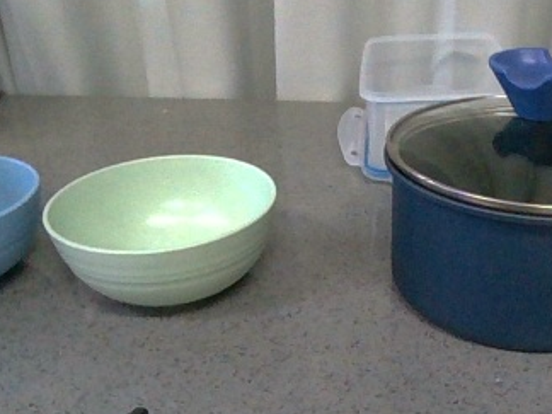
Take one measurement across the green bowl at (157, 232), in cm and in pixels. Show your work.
True span: about 12.3 cm
Opposite edges: (46, 230), (270, 230)
Span in the image = 270 - 46 = 224 px
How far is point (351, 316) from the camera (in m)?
0.39
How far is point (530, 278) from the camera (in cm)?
33.2
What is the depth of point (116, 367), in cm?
35.3
